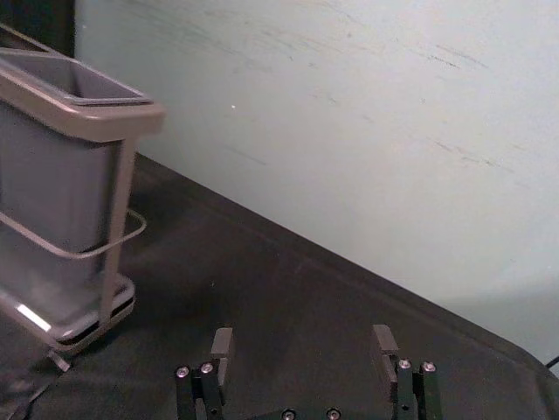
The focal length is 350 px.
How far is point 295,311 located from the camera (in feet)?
1.099

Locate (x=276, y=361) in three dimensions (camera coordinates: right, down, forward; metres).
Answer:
(-0.002, 0.124, 0.282)

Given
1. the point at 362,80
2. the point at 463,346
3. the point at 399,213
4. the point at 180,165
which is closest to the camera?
the point at 463,346

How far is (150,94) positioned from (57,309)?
66.8 cm

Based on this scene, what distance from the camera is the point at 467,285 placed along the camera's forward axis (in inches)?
27.81

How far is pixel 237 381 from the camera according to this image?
0.257 metres

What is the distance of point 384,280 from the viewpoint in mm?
428

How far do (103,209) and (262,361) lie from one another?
17.2 centimetres

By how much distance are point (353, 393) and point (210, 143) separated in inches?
24.33

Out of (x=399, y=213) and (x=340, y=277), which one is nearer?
(x=340, y=277)

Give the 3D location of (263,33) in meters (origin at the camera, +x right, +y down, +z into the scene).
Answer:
(-0.030, -0.340, 0.657)

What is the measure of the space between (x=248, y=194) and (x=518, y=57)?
555mm

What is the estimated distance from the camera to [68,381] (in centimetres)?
21.4

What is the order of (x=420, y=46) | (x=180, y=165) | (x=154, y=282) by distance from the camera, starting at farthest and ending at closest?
(x=180, y=165) → (x=420, y=46) → (x=154, y=282)

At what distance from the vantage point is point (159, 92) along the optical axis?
30.40 inches

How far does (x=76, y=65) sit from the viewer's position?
199mm

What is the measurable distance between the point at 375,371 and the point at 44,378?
255 mm

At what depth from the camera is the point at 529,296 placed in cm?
67.2

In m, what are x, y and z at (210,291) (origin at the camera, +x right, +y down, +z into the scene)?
(-0.063, 0.075, 0.317)

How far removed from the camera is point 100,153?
0.172 m

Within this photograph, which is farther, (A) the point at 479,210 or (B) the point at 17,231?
(A) the point at 479,210

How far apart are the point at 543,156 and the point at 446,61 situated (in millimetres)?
230

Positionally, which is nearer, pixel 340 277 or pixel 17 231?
pixel 17 231
